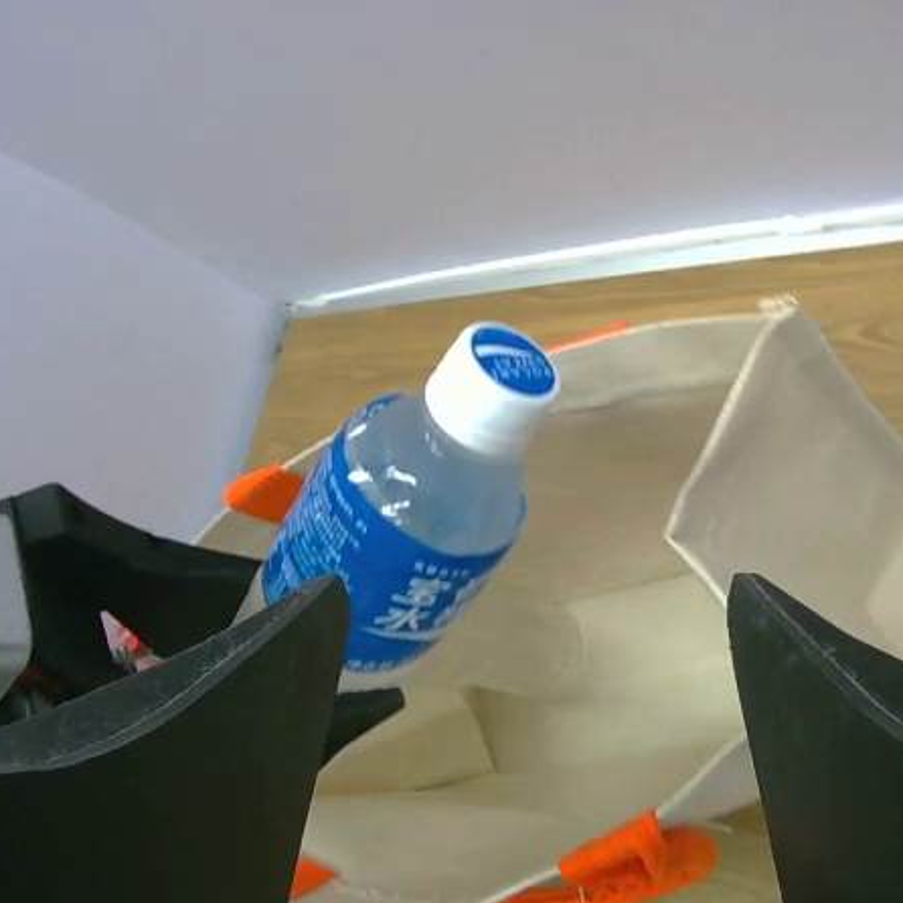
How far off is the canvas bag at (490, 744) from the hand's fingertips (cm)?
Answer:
~42.3 cm.
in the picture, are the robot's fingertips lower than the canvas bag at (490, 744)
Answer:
No.
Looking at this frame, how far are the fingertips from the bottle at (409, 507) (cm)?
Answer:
~7.3 cm.
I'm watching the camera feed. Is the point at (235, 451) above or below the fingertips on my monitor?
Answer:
Above.
